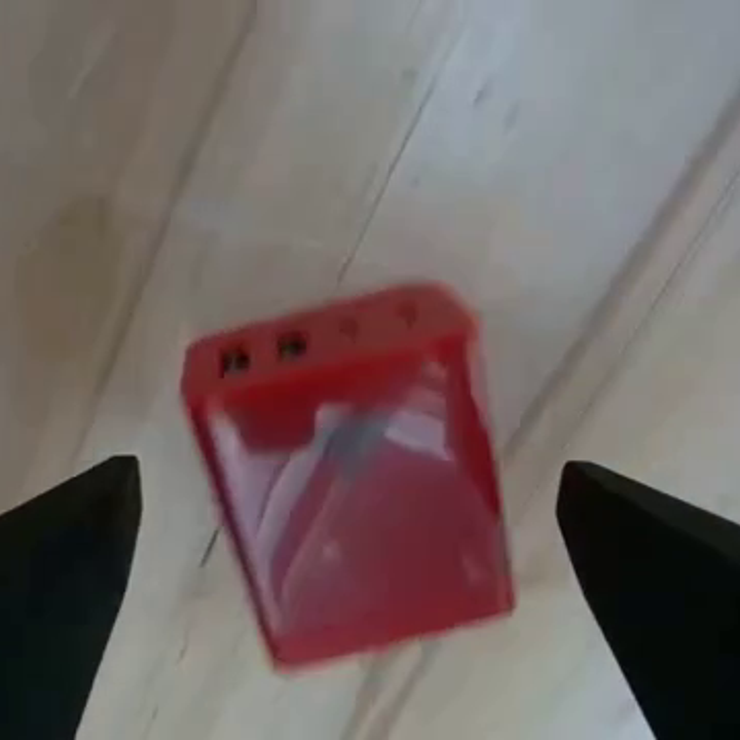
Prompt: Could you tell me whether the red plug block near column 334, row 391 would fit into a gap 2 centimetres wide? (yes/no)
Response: no

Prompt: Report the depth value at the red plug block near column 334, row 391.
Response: The camera is 10.0 centimetres from the red plug block near column 334, row 391.

